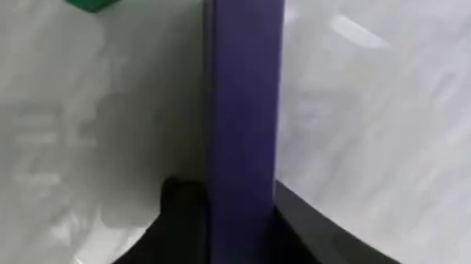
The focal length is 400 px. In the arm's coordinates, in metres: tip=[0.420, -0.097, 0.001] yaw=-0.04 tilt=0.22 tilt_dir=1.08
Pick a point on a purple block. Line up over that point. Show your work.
Purple block: at (246, 136)
Spot straight below the gripper: (224, 205)
Gap right in the image ≈ -0.001 m
Gap up in the image ≈ 0.023 m
Image right, in the arm's axes = (cos(yaw), sin(yaw)) = (cos(-0.04), sin(-0.04)) = (0.999, -0.040)
Image up, in the arm's axes = (-sin(yaw), cos(yaw)) = (0.040, 0.999)
Move = gap right × image right + gap up × image up = -0.001 × (0.999, -0.040) + 0.023 × (0.040, 0.999) = (0.000, 0.023) m
Goal = tip + move = (0.420, -0.097) + (0.000, 0.023) = (0.420, -0.074) m
Length of the move = √(0.000² + 0.023²) = 0.023 m
Lined up to begin with (within 0.02 m)? 0.023 ≥ 0.02, so no
